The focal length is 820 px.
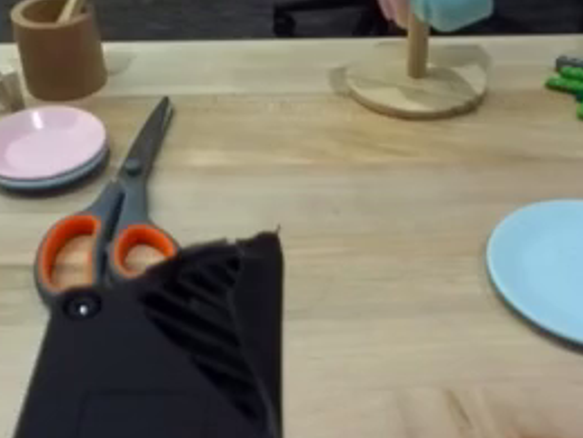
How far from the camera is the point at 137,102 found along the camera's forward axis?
58.2 centimetres

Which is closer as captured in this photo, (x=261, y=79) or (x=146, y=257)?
(x=146, y=257)

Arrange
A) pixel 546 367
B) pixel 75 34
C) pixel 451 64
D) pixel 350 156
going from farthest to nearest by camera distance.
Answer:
pixel 451 64
pixel 75 34
pixel 350 156
pixel 546 367

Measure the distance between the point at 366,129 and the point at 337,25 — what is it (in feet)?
7.098

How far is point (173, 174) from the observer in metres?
0.514

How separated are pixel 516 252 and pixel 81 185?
261mm

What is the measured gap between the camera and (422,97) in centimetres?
56.9

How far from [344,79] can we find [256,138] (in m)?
0.101

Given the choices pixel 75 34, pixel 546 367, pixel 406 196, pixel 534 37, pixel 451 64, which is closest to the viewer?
pixel 546 367

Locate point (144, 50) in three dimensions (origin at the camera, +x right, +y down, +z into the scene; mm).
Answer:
(-117, -134, 644)

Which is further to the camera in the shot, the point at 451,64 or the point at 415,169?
the point at 451,64

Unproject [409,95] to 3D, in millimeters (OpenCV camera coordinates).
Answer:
(83, -87, 571)

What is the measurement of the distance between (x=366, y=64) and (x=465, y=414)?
1.038 feet

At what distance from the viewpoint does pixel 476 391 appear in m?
0.375

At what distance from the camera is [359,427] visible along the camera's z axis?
14.17 inches

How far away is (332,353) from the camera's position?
39.4 centimetres

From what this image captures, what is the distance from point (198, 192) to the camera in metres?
0.498

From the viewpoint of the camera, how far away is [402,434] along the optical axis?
358 millimetres

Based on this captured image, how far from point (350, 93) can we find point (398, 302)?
21.0cm

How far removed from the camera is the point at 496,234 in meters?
0.453

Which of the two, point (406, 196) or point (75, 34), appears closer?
point (406, 196)

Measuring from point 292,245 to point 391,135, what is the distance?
0.428ft

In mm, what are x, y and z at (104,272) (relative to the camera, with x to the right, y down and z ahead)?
(-98, 28, 425)
